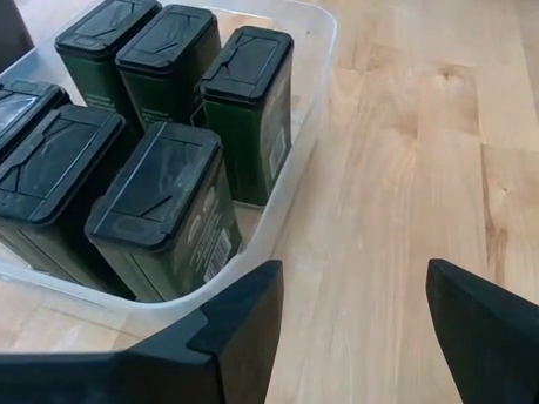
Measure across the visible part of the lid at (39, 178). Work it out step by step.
True size ≈ 5.4 cm
Edge pixels: (3, 217), (104, 110)
Apparent size = √((104 − 3)² + (217 − 110)²) = 147 px
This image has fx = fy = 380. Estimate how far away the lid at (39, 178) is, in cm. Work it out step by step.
Distance from the camera = focal length × true size / apparent size = 380 × 5.4 / 147 = 14.0 cm
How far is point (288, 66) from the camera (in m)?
0.197
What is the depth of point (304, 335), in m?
0.193
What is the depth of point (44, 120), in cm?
15.0
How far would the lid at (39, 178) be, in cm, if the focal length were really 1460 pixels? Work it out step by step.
Distance from the camera = focal length × true size / apparent size = 1460 × 5.4 / 147 = 53.6 cm
